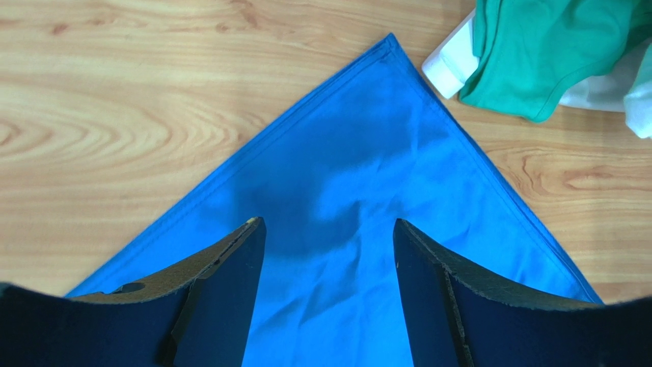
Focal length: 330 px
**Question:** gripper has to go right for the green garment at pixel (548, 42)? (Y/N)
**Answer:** Y.

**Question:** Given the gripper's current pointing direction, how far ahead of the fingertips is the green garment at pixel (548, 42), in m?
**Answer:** 0.161 m.

